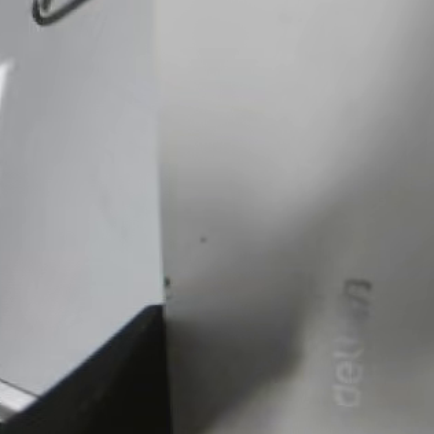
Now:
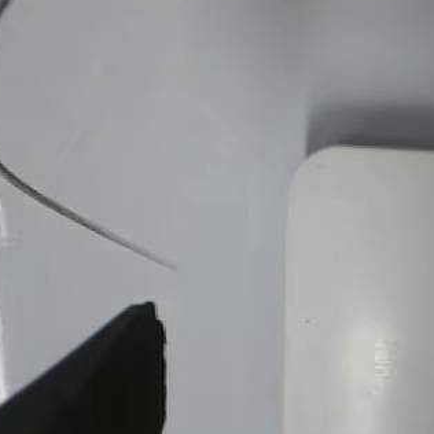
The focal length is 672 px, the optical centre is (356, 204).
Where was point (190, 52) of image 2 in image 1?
out of view
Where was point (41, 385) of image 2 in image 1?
on the gripper
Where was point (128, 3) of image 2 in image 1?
out of view
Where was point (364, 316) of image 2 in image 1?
out of view
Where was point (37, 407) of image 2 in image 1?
on the gripper
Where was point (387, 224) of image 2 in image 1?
out of view
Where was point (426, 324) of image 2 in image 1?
out of view
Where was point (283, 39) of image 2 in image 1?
out of view
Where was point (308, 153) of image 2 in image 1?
out of view
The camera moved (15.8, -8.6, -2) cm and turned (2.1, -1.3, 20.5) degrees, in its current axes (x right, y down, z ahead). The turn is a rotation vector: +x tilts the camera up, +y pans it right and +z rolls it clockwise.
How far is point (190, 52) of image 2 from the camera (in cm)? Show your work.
In image 1: out of view, so can't triangulate
Depth ≈ 22.7 cm
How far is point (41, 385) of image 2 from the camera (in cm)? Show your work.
In image 1: it moves with the camera, so can't triangulate
Depth ≈ 9.0 cm
